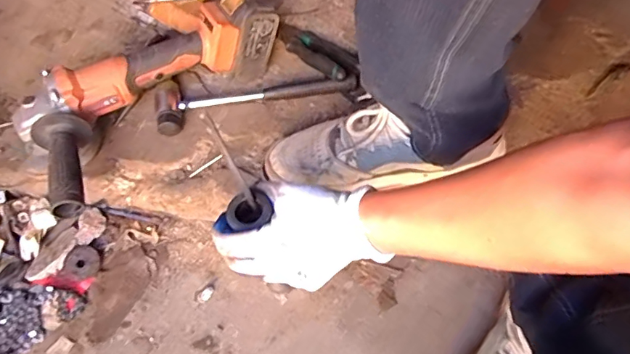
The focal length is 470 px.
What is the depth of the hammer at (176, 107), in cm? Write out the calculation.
Opposite edges: (156, 127), (356, 77)
Real span across the view ≈ 28.0 cm
Apparent span = √((356 − 156)² + (127 − 77)²) = 206 px
Distance = focal length × real span ÷ apparent span = 470 × 28.0 ÷ 206 = 63.9 cm
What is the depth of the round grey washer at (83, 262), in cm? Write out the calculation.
Opposite edges: (63, 262), (101, 262)
Real span across the view ≈ 4.9 cm
Apparent span = 101 − 63 = 38 px
Distance = focal length × real span ÷ apparent span = 470 × 4.9 ÷ 38 = 60.6 cm
